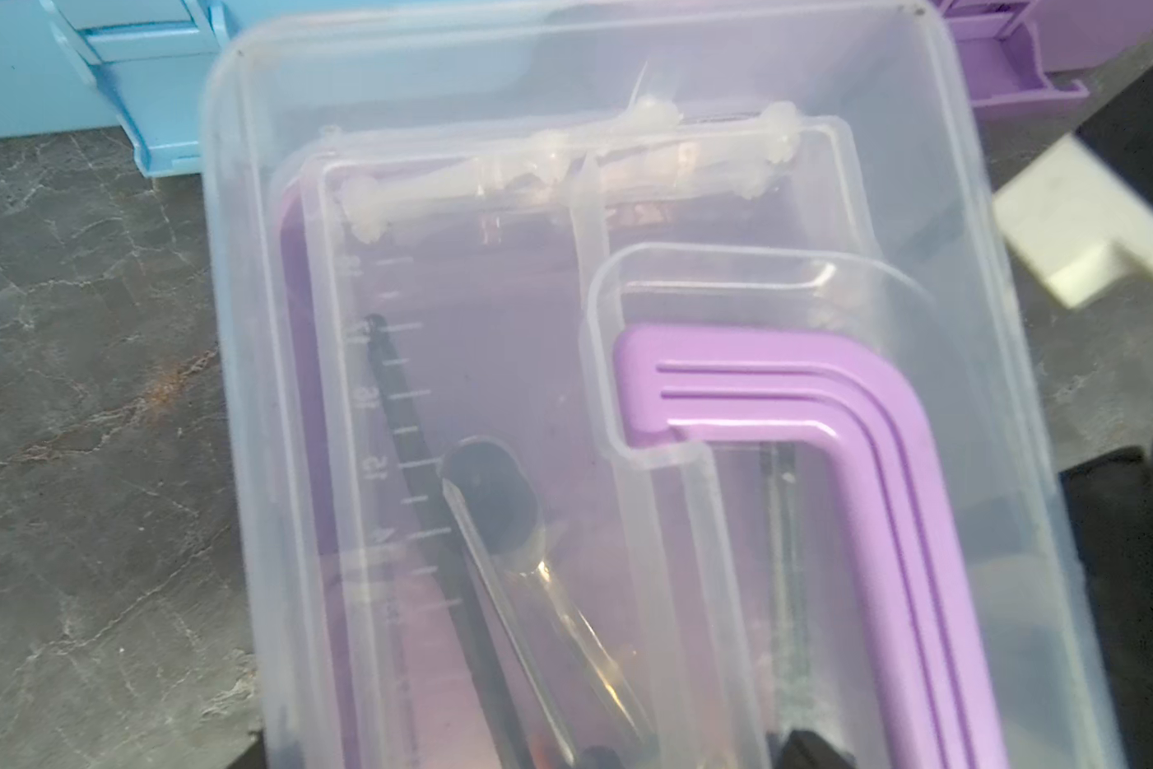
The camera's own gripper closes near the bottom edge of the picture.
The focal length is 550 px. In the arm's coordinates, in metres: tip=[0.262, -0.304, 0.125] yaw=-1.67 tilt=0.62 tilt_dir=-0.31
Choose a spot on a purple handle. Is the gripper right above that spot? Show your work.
Purple handle: pixel (838, 412)
Spot straight below the gripper: (478, 644)
Error right in the picture ≈ 0.055 m
Error up in the picture ≈ 0.057 m
Picture right, in the arm's axes = (cos(yaw), sin(yaw)) = (cos(-1.67), sin(-1.67)) = (-0.099, -0.995)
Picture up, in the arm's axes = (-sin(yaw), cos(yaw)) = (0.995, -0.099)
Move = error right × picture right + error up × picture up = 0.055 × (-0.099, -0.995) + 0.057 × (0.995, -0.099) = (0.051, -0.060) m
New position = tip + move = (0.262, -0.304) + (0.051, -0.060) = (0.313, -0.364) m
Length of the move = √(0.051² + (-0.060)²) = 0.079 m
Lined up (within 0.02 m)? 0.079 ≥ 0.02, so no
